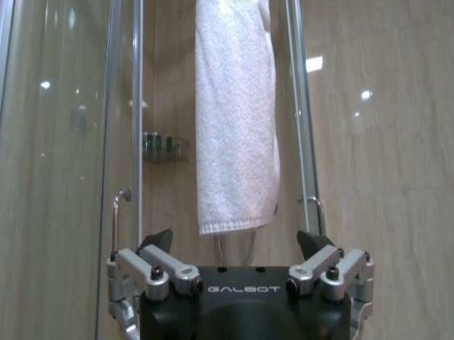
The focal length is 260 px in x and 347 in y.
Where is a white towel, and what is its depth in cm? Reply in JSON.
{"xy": [238, 162], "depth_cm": 47.8}
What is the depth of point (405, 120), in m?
1.117
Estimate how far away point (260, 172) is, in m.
0.485
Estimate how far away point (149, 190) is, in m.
1.397
